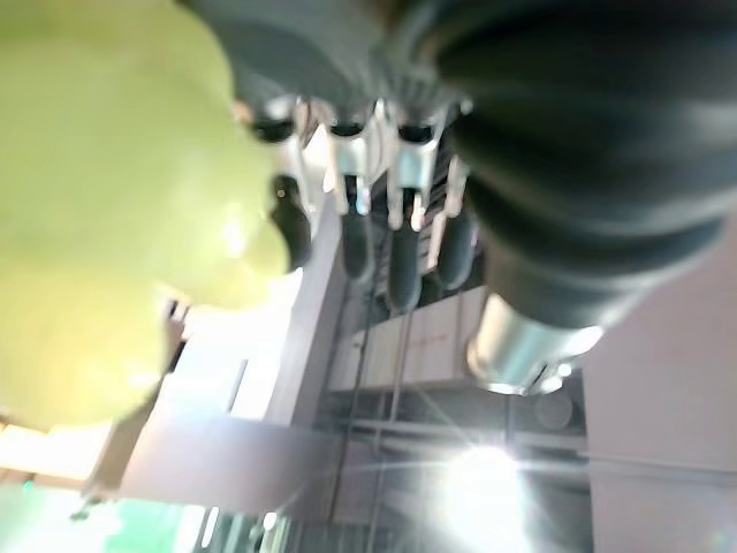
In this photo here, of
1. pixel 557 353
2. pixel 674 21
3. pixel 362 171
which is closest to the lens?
pixel 674 21

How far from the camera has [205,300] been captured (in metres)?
0.061

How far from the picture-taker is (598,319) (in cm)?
6.6

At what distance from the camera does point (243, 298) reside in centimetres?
6.5

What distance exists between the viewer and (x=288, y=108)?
0.094 metres

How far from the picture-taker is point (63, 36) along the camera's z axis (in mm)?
44

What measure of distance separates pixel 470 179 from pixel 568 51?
0.101 ft

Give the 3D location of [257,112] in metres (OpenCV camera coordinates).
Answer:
(-0.030, -0.047, 0.093)

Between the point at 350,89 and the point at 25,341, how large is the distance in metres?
0.064

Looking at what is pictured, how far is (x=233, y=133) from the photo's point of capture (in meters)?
0.052

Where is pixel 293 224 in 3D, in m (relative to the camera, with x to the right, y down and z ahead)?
(-0.027, -0.024, 0.119)

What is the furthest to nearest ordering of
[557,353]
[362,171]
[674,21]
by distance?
[362,171], [557,353], [674,21]

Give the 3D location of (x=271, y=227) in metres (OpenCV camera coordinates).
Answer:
(-0.020, -0.013, 0.069)

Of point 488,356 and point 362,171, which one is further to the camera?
point 362,171

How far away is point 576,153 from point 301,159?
0.096m

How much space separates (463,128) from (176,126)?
0.041 metres

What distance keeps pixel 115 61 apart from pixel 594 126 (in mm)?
59

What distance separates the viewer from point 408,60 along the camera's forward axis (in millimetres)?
55

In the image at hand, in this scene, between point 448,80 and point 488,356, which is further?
point 488,356

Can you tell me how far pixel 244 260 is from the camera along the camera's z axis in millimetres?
61

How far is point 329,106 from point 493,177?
0.052m

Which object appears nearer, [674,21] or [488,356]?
[674,21]

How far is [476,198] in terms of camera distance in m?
0.067
